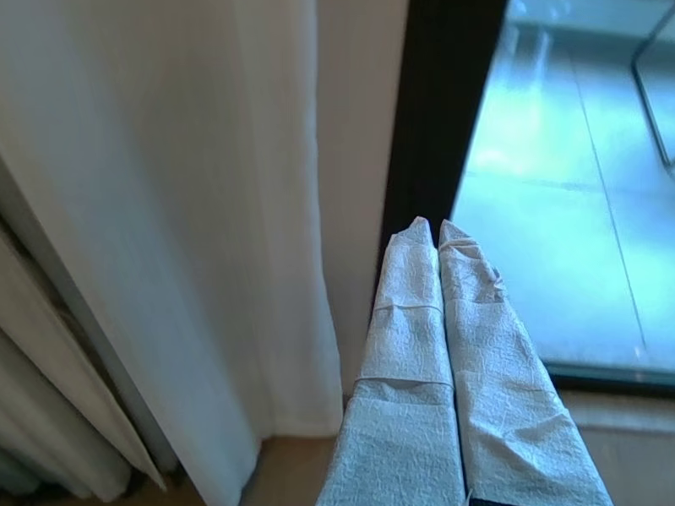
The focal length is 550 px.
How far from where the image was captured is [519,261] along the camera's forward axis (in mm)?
1542

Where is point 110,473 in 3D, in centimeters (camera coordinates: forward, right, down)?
(94.4, -38.4, 37.8)

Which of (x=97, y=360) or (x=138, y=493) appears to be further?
(x=138, y=493)

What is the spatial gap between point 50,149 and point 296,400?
70.6 centimetres

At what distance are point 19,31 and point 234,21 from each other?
147 mm

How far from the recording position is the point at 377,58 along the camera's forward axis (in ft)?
1.832

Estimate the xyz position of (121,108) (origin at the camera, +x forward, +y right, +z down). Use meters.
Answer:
(0.475, -0.177, -0.119)

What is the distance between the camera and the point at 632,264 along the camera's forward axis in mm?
1519

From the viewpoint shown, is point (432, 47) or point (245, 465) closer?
point (432, 47)

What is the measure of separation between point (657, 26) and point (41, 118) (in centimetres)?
222.6

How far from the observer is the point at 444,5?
0.601m

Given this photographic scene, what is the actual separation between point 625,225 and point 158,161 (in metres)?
1.506

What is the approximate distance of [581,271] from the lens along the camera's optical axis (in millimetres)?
1517

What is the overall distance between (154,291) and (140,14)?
28.8 centimetres

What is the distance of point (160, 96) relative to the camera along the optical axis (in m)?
0.488

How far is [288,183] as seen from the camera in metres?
0.580

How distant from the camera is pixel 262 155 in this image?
1.801 ft

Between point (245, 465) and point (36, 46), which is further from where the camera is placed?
point (245, 465)

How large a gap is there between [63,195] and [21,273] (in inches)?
5.93

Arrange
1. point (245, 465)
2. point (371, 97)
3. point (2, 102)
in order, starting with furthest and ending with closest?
point (245, 465)
point (371, 97)
point (2, 102)

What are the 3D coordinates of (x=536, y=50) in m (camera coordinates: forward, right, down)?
(2.080, 0.778, -0.784)

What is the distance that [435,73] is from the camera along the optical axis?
66.6 cm

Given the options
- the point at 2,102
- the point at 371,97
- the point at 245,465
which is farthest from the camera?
the point at 245,465
